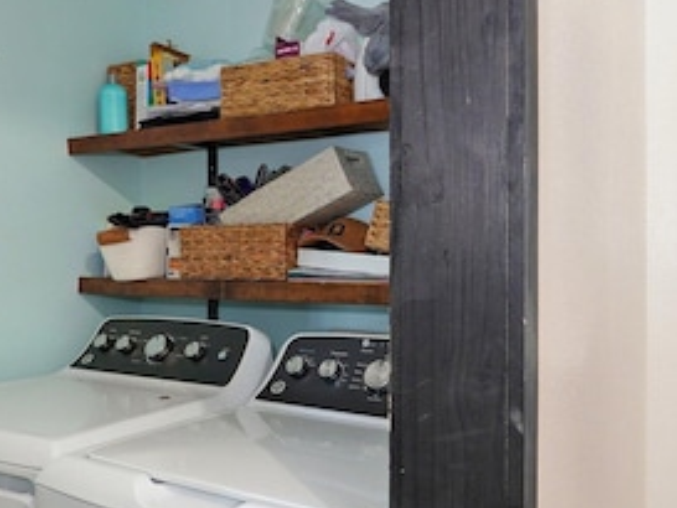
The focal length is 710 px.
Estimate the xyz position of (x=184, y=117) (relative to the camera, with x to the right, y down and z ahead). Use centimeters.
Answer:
(-44, -39, 208)

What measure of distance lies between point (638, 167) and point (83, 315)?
5.77 feet

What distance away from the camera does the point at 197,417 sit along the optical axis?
1.65 meters

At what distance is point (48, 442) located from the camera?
137 cm

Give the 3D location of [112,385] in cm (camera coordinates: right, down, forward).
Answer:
(-60, 36, 196)

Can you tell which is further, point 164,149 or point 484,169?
point 164,149

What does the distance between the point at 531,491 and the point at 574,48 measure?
1.77 ft

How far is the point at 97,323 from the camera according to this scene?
2.40 metres

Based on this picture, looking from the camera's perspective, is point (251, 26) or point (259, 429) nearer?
point (259, 429)

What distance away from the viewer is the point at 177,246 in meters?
2.14

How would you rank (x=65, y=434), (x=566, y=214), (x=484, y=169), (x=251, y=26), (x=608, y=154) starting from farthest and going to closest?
(x=251, y=26), (x=65, y=434), (x=608, y=154), (x=566, y=214), (x=484, y=169)

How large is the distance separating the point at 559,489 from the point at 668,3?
106 centimetres

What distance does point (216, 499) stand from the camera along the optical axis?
3.80 feet

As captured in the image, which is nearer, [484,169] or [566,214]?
[484,169]

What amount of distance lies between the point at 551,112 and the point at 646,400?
2.93ft

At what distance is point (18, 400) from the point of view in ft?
5.81

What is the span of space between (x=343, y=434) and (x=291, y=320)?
0.69 metres

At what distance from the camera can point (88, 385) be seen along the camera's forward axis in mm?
1967

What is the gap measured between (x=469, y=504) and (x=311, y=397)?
3.36 feet

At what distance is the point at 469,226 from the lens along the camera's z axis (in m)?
0.69

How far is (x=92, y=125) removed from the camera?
236 centimetres

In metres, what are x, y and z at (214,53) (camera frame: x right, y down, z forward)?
(-0.39, -0.65, 2.34)

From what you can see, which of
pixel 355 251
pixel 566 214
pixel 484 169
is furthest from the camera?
pixel 355 251
